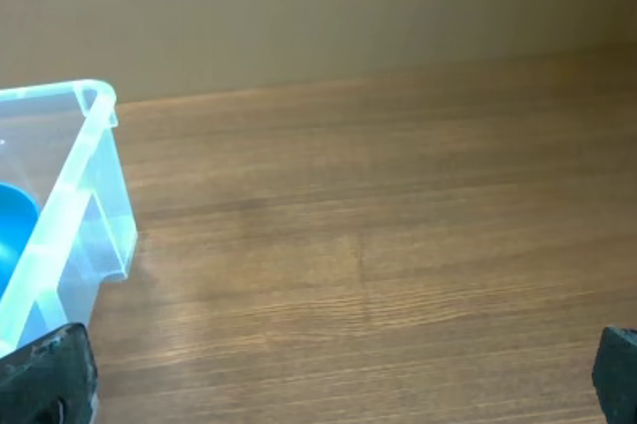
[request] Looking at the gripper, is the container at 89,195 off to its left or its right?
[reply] Left
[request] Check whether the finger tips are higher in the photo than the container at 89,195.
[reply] No
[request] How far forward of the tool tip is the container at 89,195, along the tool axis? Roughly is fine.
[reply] 23 centimeters
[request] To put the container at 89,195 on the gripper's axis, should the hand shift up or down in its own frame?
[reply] Down
